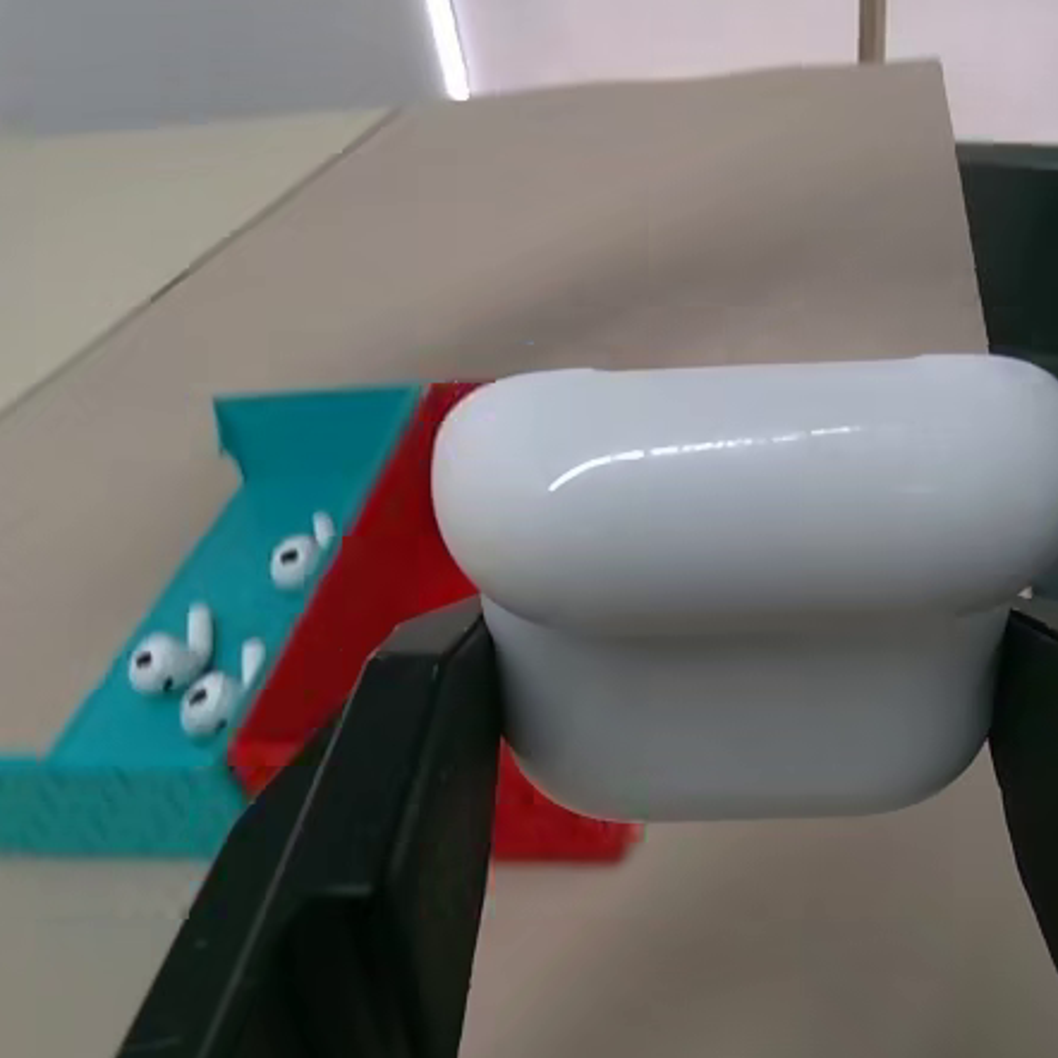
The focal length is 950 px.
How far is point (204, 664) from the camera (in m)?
0.23
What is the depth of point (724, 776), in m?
0.09
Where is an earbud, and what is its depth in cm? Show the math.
Location: (166, 664)
Opposite edges: (133, 684), (212, 630)
Span in the image = sqrt((212 - 133)**2 + (684 - 630)**2) = 96 px
Physical span ~ 2.2 cm
Depth = focal length * physical span / span in the image = 950 * 2.2 / 96 = 21.8 cm
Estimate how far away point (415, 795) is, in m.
0.07
